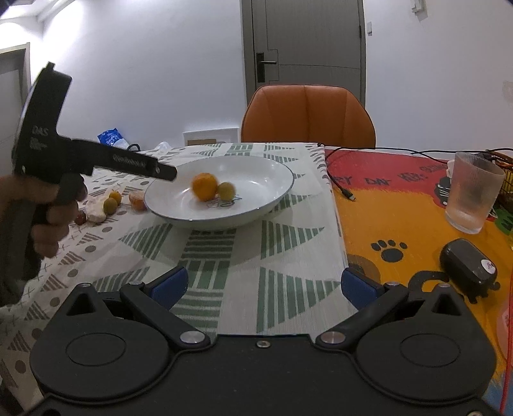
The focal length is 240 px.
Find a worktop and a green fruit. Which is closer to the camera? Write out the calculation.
Worktop: at (288, 243), depth ≈ 25.2 cm
Green fruit: at (226, 190), depth ≈ 32.2 cm
Compare the depths: 25.2 < 32.2
Answer: worktop
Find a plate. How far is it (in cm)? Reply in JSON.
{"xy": [276, 172], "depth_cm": 34.9}
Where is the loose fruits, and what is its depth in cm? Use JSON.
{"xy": [112, 203], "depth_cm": 32.8}
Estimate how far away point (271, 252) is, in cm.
24.4
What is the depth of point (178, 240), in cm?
26.7
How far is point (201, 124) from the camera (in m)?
1.757
